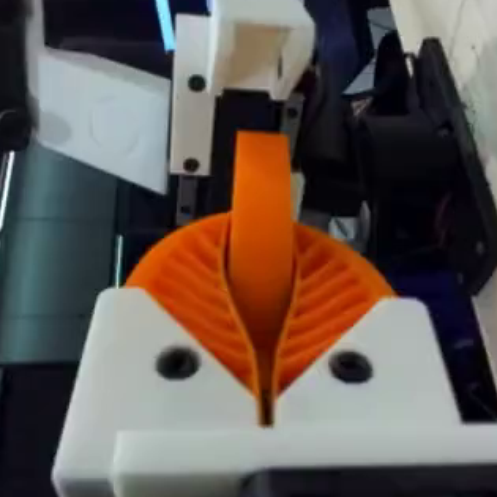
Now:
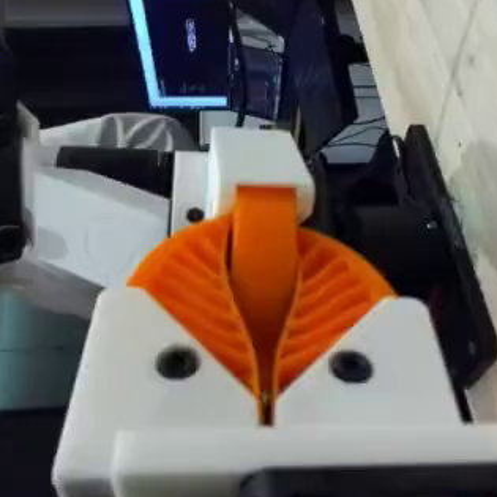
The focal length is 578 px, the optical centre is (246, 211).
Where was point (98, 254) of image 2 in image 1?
[98, 138]
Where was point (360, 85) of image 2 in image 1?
[378, 26]
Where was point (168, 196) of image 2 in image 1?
[169, 77]
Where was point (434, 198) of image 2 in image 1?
[447, 108]
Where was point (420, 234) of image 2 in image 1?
[431, 141]
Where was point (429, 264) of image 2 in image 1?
[439, 171]
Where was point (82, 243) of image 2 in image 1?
[83, 127]
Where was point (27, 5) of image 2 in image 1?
out of view
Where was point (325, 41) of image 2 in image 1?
out of view
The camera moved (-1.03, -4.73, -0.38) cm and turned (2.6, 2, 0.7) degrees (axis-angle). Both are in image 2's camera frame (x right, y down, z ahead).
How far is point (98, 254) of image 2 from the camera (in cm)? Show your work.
Match in image 1: (98, 138)
Lens distortion: small
Corrected for the turn = (98, 138) rotated by (-2.6, -2, -0.7) degrees = (76, 166)
Parallax in y = 166 - 254 = -88 px
Pixels from centre = 166 - 211 = -45 px
Depth = (focal length * move down - pixels from centre * move ahead) / parallax = (578 * (-4.73) - (-45) * (-0.38)) / (-88) = (-2733.94 - 17.1) / (-88) = -2751.04 / (-88) = 31.3 cm
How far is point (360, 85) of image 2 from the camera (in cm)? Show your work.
Match in image 1: (378, 26)
Lens distortion: small
Corrected for the turn = (378, 26) rotated by (-2.6, -2, -0.7) degrees = (353, 54)
Parallax in y = 54 - 85 = -31 px
Pixels from centre = 54 - 211 = -157 px
Depth = (focal length * move down - pixels from centre * move ahead) / parallax = (578 * (-4.73) - (-157) * (-0.38)) / (-31) = (-2733.94 - 59.66) / (-31) = -2793.6 / (-31) = 90.1 cm
